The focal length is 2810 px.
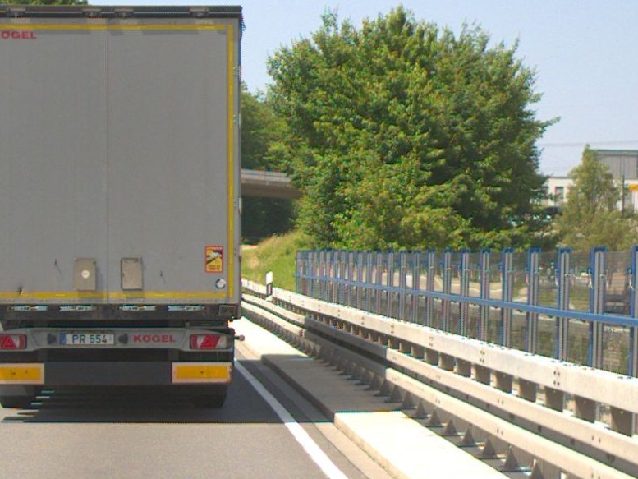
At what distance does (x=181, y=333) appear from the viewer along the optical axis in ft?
86.9

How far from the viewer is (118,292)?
2619 centimetres

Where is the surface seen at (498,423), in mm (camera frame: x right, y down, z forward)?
(1426, 1454, 22486)

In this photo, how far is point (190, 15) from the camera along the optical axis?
1036 inches

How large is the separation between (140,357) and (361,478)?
29.9 ft

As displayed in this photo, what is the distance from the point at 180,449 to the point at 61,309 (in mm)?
3578

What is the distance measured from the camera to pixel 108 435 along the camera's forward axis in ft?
80.0

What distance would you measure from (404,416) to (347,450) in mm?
2962

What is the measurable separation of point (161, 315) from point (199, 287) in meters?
3.52

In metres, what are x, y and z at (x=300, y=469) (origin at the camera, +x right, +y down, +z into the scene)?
(-0.14, 1.68, 20.69)

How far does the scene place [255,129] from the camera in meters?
26.3

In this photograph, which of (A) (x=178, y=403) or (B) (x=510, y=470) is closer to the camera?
(B) (x=510, y=470)

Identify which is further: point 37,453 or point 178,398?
point 178,398

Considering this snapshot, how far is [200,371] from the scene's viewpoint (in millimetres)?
26023

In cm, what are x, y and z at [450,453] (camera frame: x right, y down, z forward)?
(99, 161, 2139)

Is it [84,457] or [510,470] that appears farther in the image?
[84,457]

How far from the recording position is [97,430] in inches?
1017

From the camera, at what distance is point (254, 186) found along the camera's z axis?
26.3 meters

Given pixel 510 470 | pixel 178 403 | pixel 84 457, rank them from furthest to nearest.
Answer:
pixel 178 403
pixel 84 457
pixel 510 470

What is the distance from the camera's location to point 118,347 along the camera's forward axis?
27.4m

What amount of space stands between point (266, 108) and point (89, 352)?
3.08m

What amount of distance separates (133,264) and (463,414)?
11.5 feet

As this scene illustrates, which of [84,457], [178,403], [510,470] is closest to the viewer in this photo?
[510,470]
